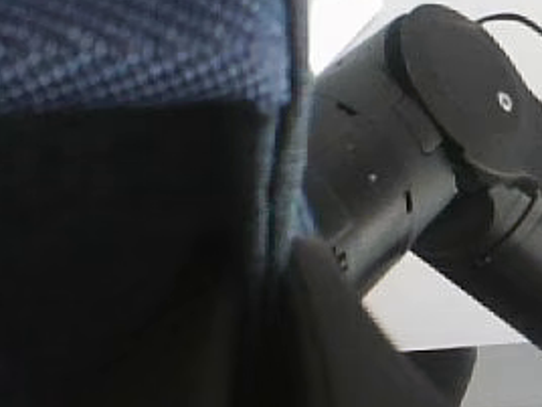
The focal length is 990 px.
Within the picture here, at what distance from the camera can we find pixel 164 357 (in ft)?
0.295

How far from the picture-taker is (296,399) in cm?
9.0

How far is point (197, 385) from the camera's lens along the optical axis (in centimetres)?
8.6

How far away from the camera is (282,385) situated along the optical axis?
0.322ft

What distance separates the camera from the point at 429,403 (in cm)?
8.5

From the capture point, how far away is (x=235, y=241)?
0.112 m

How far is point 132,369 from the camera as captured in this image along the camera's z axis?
8.8 centimetres

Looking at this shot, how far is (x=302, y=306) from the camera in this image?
100 millimetres

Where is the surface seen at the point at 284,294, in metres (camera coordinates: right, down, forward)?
(0.001, 0.009, 0.104)

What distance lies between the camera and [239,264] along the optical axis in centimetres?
10.9
